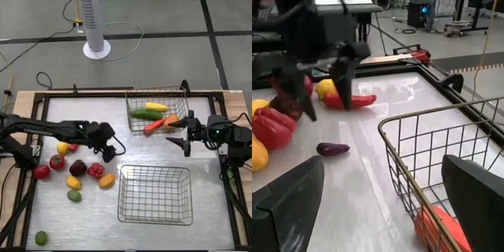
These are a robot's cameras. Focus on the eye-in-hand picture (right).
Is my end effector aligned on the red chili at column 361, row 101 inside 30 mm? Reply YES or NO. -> NO.
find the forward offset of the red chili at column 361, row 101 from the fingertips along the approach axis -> 424 mm.
